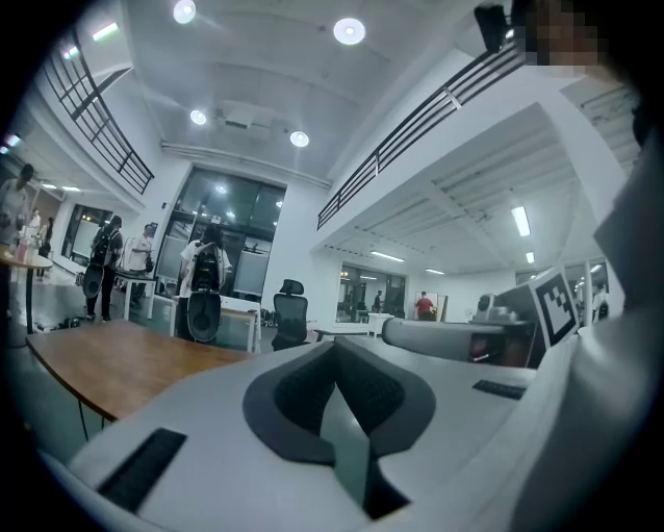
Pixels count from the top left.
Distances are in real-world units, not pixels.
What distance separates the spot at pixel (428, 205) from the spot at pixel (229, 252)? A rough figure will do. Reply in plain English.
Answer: In the real scene, the spot at pixel (428, 205) and the spot at pixel (229, 252) are separated by 16 ft, point to point.
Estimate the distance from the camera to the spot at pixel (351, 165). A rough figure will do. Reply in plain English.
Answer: Along the camera's viewing axis, the spot at pixel (351, 165) is 12 ft out.
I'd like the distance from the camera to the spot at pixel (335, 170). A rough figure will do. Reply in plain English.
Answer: The estimated depth of the spot at pixel (335, 170) from the camera is 14 ft.
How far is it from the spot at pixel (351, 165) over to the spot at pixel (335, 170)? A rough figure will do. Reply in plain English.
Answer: Measured in 3D, the distance from the spot at pixel (351, 165) to the spot at pixel (335, 170) is 3 ft.
